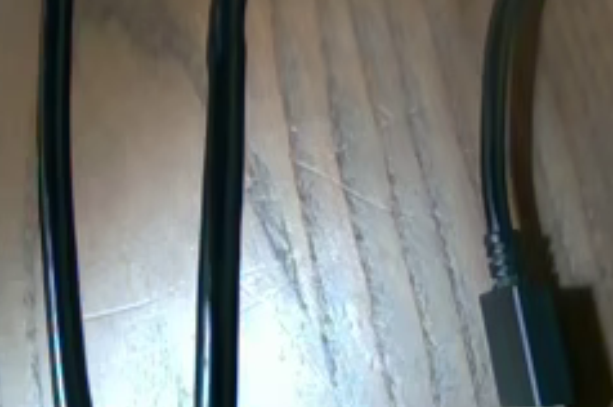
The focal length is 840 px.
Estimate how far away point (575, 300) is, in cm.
14.7
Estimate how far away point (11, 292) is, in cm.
21.3
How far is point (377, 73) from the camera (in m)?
0.170
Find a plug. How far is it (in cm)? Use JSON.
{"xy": [521, 310], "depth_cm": 14.1}
